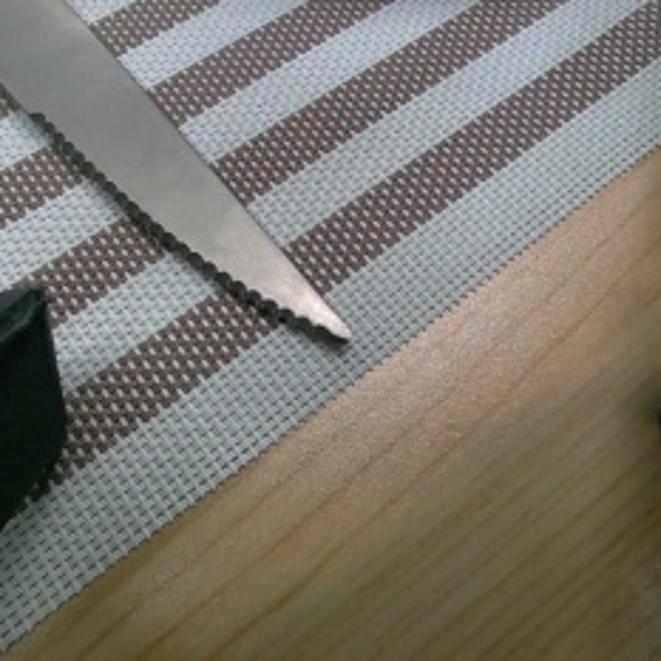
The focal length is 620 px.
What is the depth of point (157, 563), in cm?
8.8
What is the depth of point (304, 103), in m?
0.12
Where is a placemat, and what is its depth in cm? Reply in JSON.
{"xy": [412, 114], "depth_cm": 11.9}
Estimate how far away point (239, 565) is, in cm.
8.8
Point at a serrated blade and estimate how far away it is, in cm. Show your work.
Location: (38, 46)
Endpoints: (122, 192), (184, 137)
Apparent size = sqrt((184 - 122)^2 + (192 - 137)^2) = 83 px
Real size ≈ 1.6 cm
Distance from the camera = focal length * real size / apparent size = 620 * 1.6 / 83 = 12.0 cm
